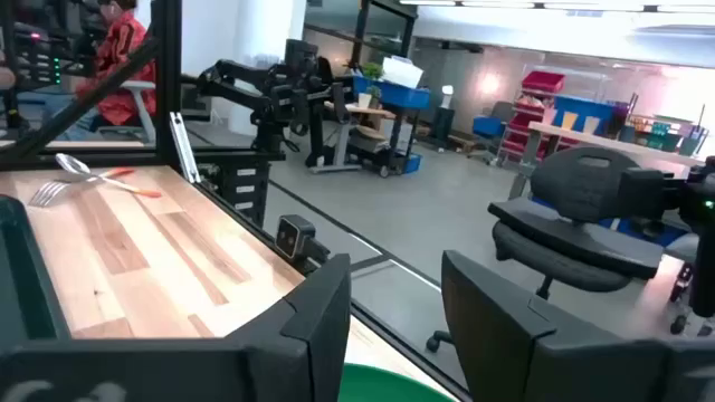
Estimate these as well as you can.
**Question:** How far is the spot at pixel column 369, row 274 from me, looking through this camera?
**Answer:** 2.02 metres

**Question:** What's the distance to the spot at pixel column 453, row 82 from the camera position?
**Answer:** 4.79 metres

**Question:** For this image, determine the depth of the spot at pixel column 552, row 61.
**Answer:** 4.24 metres

